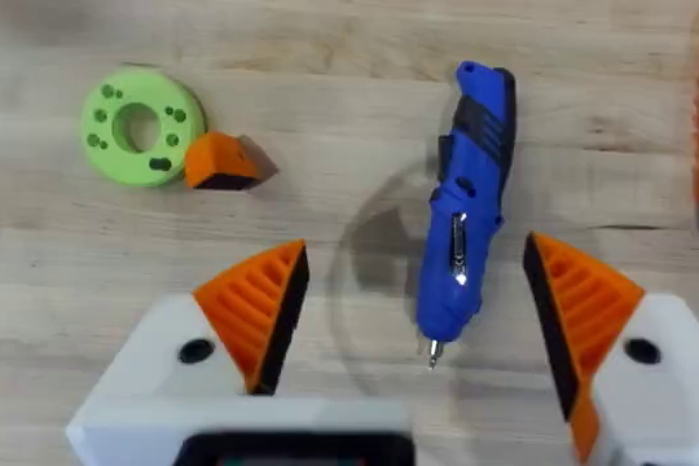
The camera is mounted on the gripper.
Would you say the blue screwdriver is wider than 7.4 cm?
No
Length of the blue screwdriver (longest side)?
Approx. 20.1 cm
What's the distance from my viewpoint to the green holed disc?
Approx. 35.6 cm
